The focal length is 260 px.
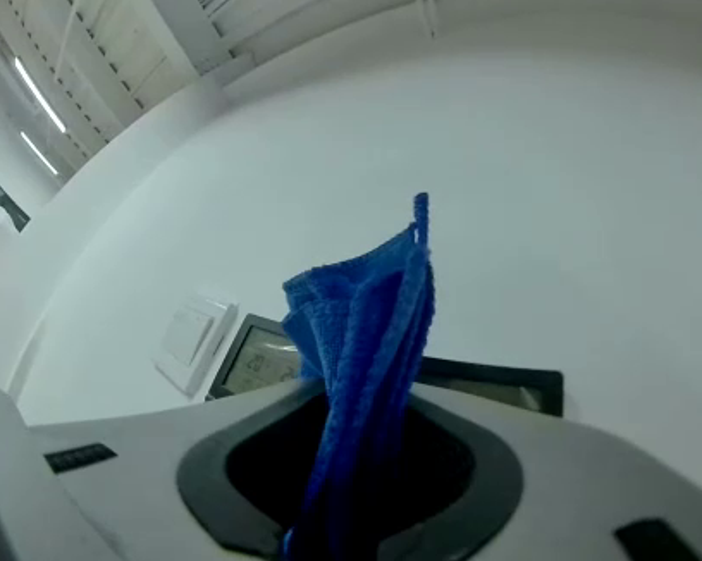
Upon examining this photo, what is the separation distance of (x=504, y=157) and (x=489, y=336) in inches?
6.39

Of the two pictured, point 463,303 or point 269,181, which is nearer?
point 463,303

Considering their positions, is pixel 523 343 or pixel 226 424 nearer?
pixel 226 424

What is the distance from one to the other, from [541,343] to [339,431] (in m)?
0.105

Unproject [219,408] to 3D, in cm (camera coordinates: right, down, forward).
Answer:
(-4.1, 4.0, 7.3)

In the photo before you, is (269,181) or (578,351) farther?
(269,181)

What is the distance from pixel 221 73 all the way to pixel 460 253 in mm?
1680

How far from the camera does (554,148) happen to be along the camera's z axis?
16.7 centimetres

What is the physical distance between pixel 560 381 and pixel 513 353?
0.086 feet

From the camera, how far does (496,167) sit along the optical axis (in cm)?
18.5

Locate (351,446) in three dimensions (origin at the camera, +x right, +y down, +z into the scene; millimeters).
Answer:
(0, 48, 70)

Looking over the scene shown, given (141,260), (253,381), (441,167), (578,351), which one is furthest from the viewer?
(141,260)

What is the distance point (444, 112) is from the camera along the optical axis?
0.271m

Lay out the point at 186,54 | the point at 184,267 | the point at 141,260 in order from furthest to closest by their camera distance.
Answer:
the point at 186,54 → the point at 141,260 → the point at 184,267

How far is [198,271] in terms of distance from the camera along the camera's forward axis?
280mm

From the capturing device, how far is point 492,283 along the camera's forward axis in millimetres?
136

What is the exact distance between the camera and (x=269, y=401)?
0.081 m

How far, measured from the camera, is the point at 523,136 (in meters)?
0.191

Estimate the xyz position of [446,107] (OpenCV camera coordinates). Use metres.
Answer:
(0.121, -0.221, 0.277)

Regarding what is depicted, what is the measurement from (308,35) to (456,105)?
1.293 m

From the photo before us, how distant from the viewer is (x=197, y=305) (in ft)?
0.766

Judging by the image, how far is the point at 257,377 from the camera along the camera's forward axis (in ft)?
0.511

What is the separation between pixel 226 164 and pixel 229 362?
450 millimetres
